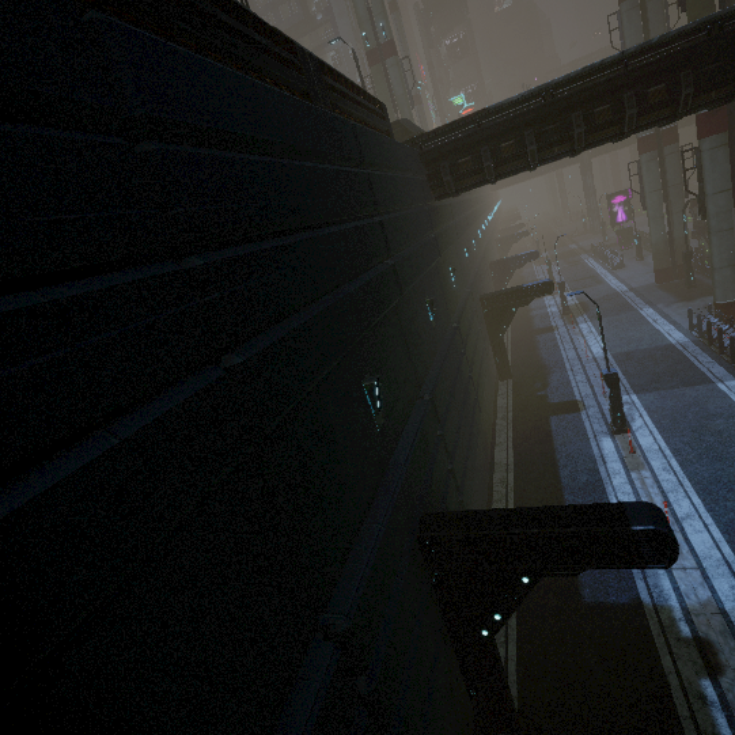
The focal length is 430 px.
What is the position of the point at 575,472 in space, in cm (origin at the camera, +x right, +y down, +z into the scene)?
(722, 362, 1543)

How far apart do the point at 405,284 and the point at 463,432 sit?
5.12 metres

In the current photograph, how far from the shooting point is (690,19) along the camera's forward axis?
1908cm

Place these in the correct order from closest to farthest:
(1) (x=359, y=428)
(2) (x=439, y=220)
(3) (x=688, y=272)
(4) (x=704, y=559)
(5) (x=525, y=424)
(1) (x=359, y=428)
(4) (x=704, y=559)
(2) (x=439, y=220)
(5) (x=525, y=424)
(3) (x=688, y=272)

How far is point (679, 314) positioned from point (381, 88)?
83.9 feet

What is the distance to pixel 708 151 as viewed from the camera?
20.4 metres

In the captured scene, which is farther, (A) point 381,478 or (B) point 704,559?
(B) point 704,559

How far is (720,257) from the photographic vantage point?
21.8 meters

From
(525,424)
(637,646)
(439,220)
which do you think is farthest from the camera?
(525,424)

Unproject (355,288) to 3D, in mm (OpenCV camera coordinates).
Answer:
(-192, -1258, 6877)

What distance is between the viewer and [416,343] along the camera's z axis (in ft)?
34.5

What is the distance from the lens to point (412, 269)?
10643 mm

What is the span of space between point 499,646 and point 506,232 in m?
58.1

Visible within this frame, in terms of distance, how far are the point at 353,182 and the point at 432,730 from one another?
881 centimetres

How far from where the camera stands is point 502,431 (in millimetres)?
19479

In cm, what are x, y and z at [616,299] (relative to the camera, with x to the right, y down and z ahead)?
(1802, -497, 3212)

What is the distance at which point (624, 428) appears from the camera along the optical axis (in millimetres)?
16536

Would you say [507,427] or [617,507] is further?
[507,427]

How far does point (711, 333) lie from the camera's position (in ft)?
68.6

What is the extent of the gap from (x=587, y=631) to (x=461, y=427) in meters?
5.41

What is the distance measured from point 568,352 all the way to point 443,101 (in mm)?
69025

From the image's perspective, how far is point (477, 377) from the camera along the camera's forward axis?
1725 centimetres

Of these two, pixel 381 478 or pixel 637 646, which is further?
pixel 637 646
